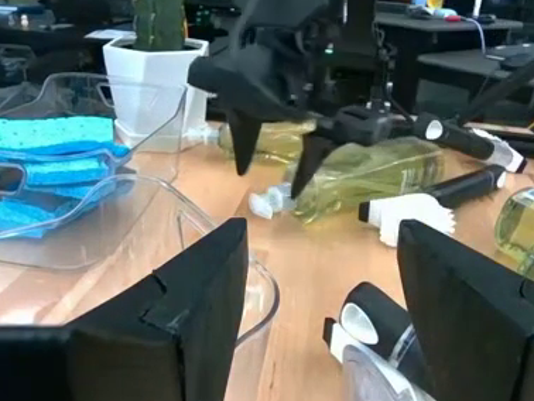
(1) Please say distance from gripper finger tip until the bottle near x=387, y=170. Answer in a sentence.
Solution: Distance is 42.3 cm.
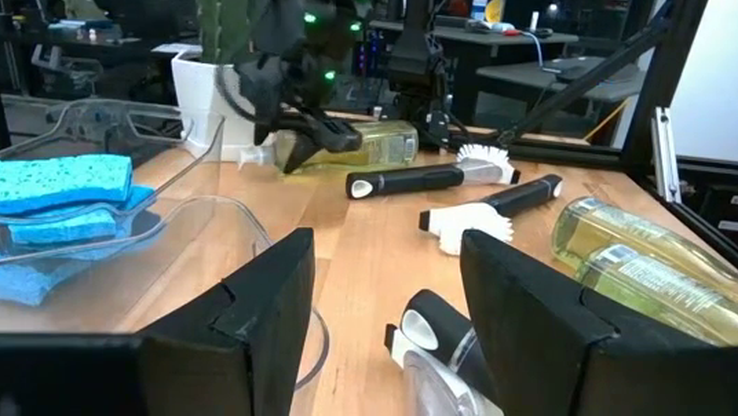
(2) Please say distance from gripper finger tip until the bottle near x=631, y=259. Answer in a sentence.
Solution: Distance is 32.2 cm.
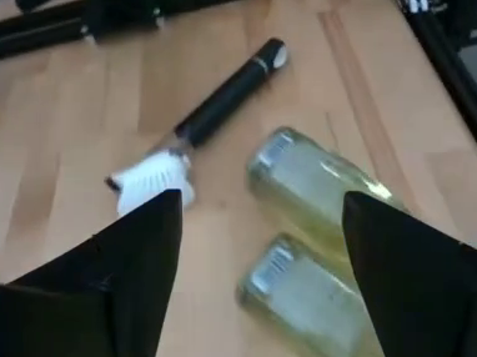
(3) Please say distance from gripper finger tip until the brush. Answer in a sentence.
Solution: Distance is 29.5 cm.
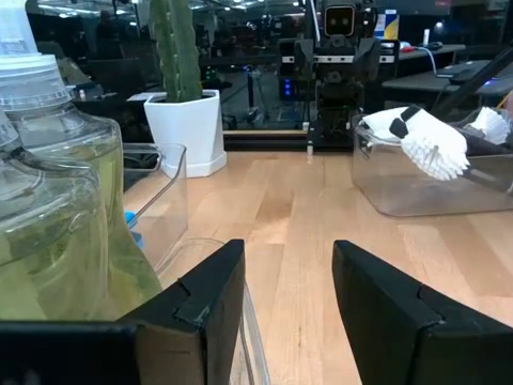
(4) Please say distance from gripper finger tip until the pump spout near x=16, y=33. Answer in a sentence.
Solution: Distance is 14.4 cm.
